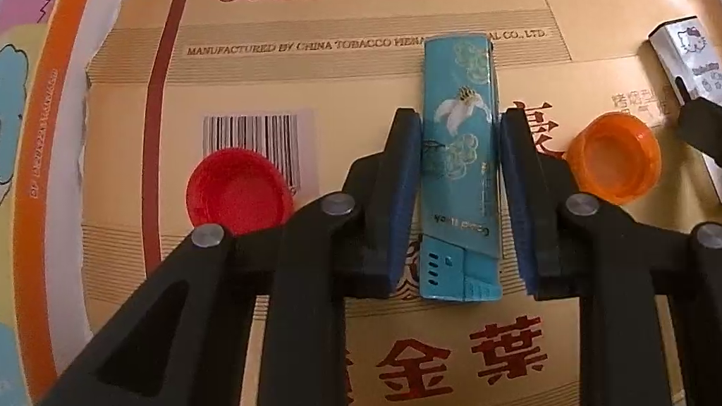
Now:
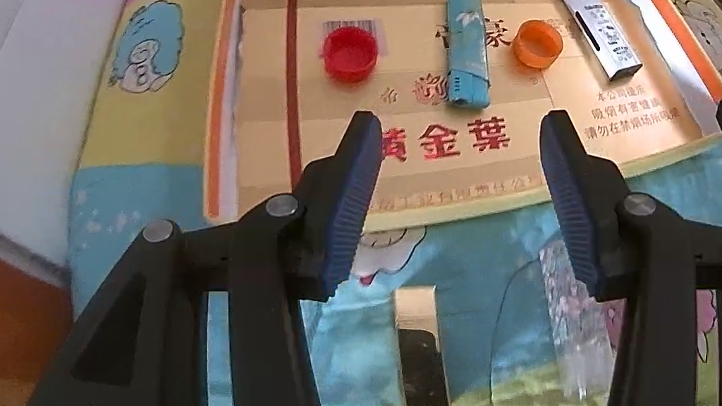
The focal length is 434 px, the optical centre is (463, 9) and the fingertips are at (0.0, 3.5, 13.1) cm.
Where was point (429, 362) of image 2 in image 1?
out of view
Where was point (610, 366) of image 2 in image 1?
out of view
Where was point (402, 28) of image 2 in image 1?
[346, 131]
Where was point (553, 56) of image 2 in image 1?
[641, 188]
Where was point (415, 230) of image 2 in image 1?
out of view
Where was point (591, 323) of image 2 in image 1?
out of view
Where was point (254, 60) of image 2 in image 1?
[97, 190]
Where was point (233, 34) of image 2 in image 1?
[65, 132]
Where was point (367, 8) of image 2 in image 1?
[284, 88]
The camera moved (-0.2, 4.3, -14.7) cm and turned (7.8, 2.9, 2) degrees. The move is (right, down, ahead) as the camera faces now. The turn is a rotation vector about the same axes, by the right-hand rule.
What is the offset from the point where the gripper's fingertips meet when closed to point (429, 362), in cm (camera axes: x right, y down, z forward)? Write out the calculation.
Same point in image 1: out of view, so can't triangulate
Depth ≈ 13.1 cm
Right of the camera ≈ -1.4 cm
Down from the camera ≈ 14.2 cm
Offset = (right, down, depth) − fingertips = (-1.4, 14.2, 13.1) − (0.0, 3.5, 13.1) = (-1.4, 10.7, 0.0) cm
Between the fingers? no
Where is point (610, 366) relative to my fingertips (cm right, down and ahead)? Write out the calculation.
Same point in image 1: out of view, so can't triangulate
Depth ≈ 13.5 cm
Right of the camera ≈ 6.6 cm
Down from the camera ≈ 15.8 cm
Offset = (right, down, depth) − fingertips = (6.6, 15.8, 13.5) − (0.0, 3.5, 13.1) = (6.6, 12.3, 0.4) cm
Between the fingers? no
